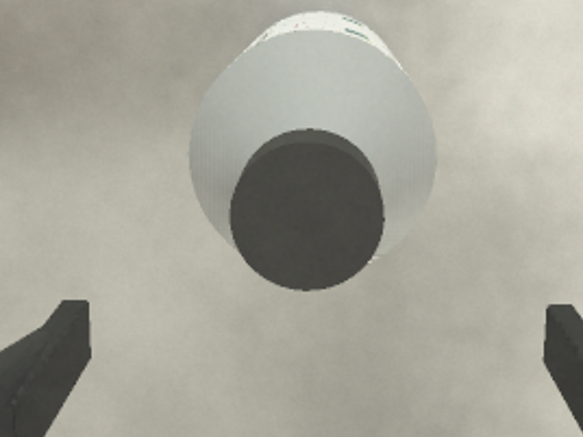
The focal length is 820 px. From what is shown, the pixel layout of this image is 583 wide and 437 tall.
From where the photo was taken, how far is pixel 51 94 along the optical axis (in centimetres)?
32.0

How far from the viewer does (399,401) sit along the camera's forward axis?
1.154 ft

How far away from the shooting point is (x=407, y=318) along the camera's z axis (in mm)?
341

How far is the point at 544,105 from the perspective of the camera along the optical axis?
311mm

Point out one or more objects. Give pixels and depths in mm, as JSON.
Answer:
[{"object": "bottle", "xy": [312, 177], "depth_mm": 157}]

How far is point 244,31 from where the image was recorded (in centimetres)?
30.9
